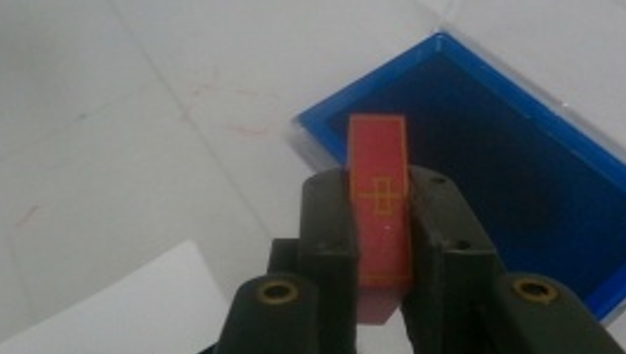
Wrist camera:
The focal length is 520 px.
In this image, the depth of the block at (376, 197) is roughly 95 mm.
From the block at (376, 197) to the blue tray at (539, 164) it is 125 mm.
Measured from the camera, the blue tray at (539, 164) is 194 mm away.
The depth of the spot at (483, 272) is 74 mm.
From the viewpoint of this photo, the spot at (95, 296) is 200 mm away.
In this image, the depth of the spot at (424, 123) is roughly 210 mm.
